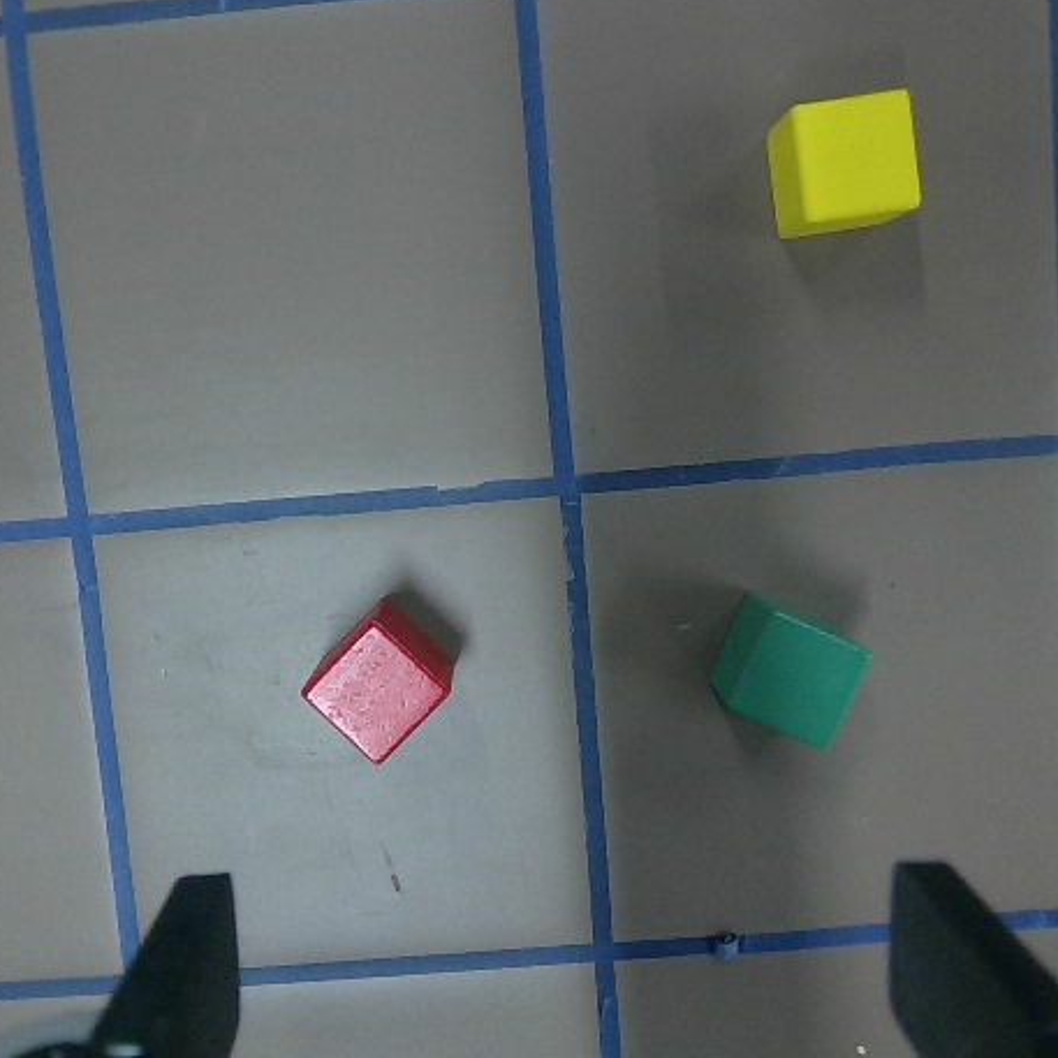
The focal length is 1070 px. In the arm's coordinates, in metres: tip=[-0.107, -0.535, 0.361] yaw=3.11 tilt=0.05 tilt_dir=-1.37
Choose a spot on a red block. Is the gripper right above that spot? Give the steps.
Red block: pixel (385, 677)
Spot straight below the gripper: (512, 573)
Error right in the image: about -0.058 m
Error up in the image: about -0.039 m
Image right, in the arm's axes = (cos(yaw), sin(yaw)) = (cos(3.11), sin(3.11)) = (-1.000, 0.032)
Image up, in the arm's axes = (-sin(yaw), cos(yaw)) = (-0.032, -1.000)
Move = error right * image right + error up * image up = -0.058 * (-1.000, 0.032) + (-0.039) * (-0.032, -1.000) = (0.059, 0.037) m
Target = tip + move = (-0.107, -0.535) + (0.059, 0.037) = (-0.048, -0.498) m
Distance to move = sqrt(0.059^2 + 0.037^2) = 0.070 m
Lined up (within 0.02 m)? 0.070 >= 0.02, so no
